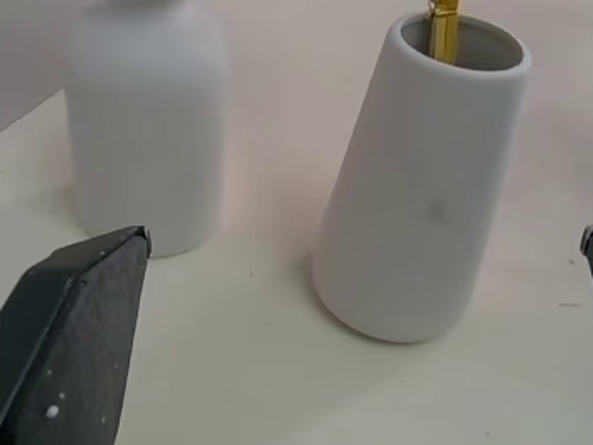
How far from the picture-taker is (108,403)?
83mm

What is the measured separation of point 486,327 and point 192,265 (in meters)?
0.145

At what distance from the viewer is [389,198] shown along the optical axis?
0.261 meters

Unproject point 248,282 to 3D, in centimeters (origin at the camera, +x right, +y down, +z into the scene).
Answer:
(-2.3, 2.9, 32.4)

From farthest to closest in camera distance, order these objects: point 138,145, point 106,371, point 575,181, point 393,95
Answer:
point 575,181 → point 138,145 → point 393,95 → point 106,371

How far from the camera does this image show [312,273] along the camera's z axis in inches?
12.80

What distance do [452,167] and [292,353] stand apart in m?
0.110

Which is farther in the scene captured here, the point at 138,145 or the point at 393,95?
the point at 138,145

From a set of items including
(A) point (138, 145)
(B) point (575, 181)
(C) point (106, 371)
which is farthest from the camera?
(B) point (575, 181)

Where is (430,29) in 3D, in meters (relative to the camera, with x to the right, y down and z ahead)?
(0.054, -0.078, 0.264)

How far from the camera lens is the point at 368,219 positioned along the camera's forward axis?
271 millimetres

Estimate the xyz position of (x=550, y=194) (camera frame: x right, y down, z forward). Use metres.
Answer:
(0.156, -0.017, 0.406)

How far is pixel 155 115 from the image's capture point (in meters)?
0.279

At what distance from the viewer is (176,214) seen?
1.038 ft

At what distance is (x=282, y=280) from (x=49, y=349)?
0.862 feet

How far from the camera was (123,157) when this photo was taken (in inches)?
11.44

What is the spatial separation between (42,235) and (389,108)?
18.9 centimetres

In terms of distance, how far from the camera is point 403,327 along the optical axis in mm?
297

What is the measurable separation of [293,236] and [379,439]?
119mm

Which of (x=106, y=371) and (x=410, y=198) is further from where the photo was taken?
(x=410, y=198)

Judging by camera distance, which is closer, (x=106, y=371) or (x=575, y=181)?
(x=106, y=371)

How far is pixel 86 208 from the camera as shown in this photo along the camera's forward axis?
322 mm

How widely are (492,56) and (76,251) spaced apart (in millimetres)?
215
